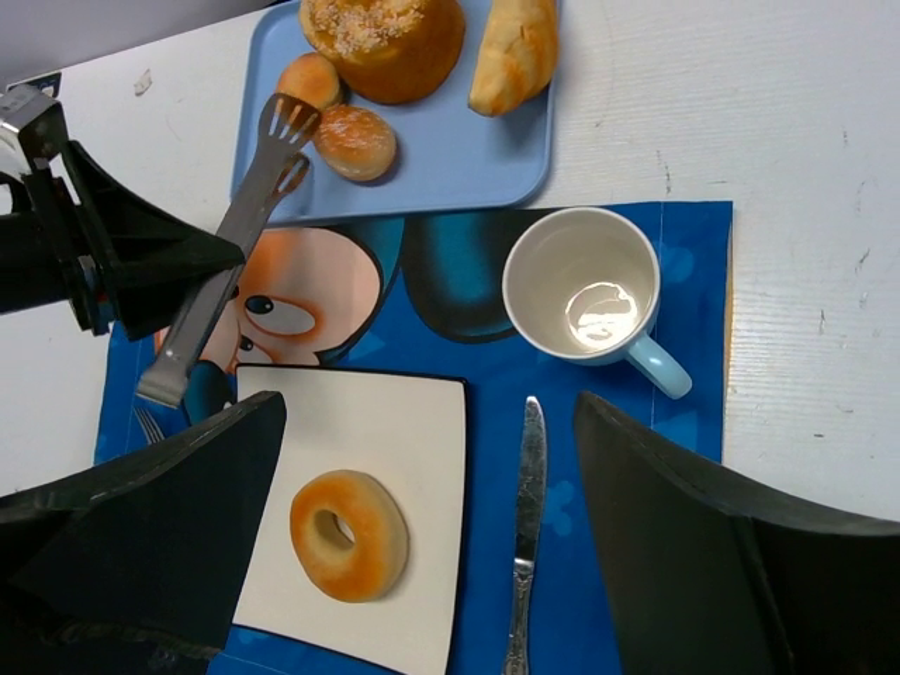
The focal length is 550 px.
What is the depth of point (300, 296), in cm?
48.4
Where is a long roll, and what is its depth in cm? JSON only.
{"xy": [513, 58], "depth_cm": 35.9}
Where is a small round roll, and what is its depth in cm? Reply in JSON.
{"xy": [355, 141], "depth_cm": 43.2}
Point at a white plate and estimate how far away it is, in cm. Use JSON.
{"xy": [409, 466], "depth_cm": 41.0}
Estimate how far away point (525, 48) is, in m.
0.360
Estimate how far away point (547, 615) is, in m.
0.366
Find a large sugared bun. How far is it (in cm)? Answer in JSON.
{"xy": [383, 34], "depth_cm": 39.2}
